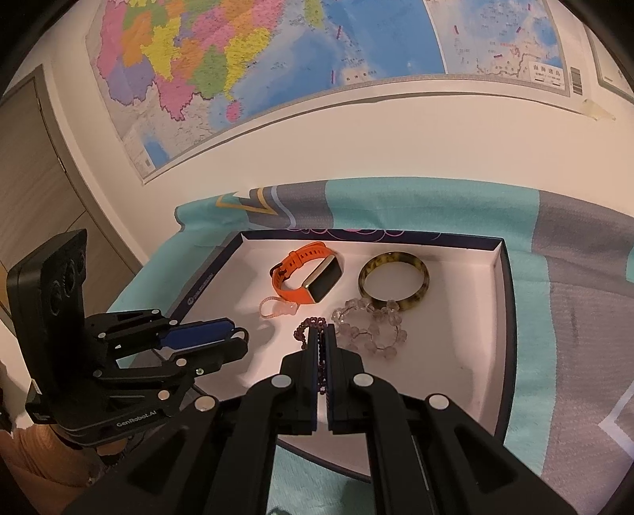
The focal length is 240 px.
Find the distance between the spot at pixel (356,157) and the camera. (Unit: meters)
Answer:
0.260 metres.
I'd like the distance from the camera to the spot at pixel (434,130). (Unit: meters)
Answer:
0.193 metres.
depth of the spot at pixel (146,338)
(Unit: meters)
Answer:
0.147 metres.
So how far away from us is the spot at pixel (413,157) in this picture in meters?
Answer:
0.227 metres.
